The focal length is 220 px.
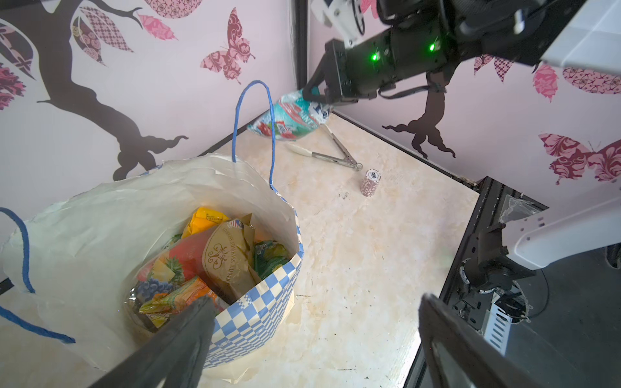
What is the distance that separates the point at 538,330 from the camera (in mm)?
443

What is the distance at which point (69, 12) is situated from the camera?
373mm

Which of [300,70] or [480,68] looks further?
[300,70]

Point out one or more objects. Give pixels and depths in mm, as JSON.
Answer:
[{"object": "paper bag", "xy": [262, 303], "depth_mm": 237}, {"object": "bench", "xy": [352, 252], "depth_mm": 521}, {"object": "teal packet", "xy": [288, 119], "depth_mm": 358}]

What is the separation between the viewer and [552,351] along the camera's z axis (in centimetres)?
42.3

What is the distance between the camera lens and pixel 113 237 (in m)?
0.347

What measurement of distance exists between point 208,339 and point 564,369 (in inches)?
26.10

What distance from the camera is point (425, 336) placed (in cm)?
9.1

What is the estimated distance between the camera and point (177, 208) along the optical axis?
41.5 centimetres

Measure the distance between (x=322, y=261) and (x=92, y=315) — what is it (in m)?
0.378

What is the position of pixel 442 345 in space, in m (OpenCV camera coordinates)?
(0.047, 0.055, 0.079)

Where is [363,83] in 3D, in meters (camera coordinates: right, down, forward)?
(0.064, -0.121, 0.276)

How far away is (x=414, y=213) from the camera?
59.2cm

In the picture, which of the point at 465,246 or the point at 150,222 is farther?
the point at 465,246

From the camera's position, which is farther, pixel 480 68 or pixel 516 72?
pixel 480 68

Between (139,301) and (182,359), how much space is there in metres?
0.348

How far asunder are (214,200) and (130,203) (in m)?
0.128

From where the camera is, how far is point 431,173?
0.677 m
